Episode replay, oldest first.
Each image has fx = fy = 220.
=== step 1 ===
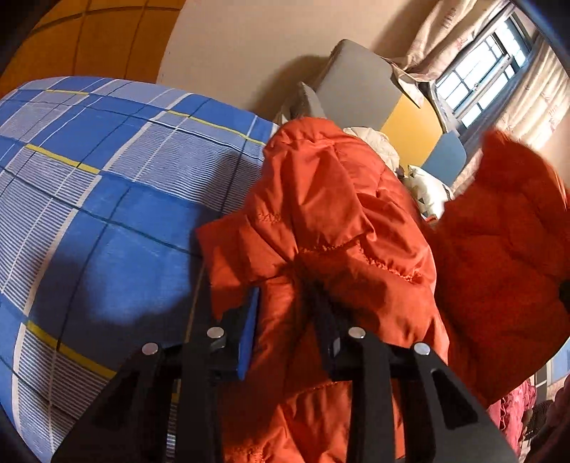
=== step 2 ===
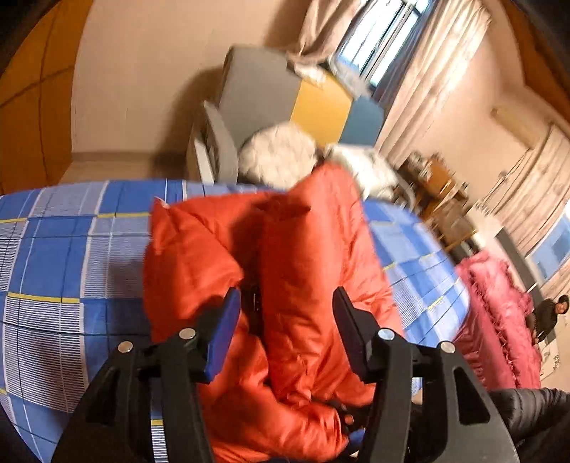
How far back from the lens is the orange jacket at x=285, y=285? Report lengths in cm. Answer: 13.2 centimeters
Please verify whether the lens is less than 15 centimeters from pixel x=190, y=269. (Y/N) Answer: Y
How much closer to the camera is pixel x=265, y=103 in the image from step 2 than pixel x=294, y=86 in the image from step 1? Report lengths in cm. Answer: 15.9 centimeters
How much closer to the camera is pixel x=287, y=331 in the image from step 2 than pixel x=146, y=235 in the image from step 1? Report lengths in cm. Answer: 2.3 centimeters
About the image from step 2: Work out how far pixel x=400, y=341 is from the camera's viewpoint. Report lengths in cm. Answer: 6.6 centimeters
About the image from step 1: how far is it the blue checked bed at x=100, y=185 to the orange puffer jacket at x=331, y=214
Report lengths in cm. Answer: 20.8 centimeters
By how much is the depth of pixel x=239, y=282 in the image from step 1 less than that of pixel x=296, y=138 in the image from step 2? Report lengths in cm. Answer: 85.8 centimeters
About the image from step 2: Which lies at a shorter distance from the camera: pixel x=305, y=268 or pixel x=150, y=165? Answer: Pixel x=305, y=268
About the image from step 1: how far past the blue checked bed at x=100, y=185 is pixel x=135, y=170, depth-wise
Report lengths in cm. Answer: 2.9 centimeters
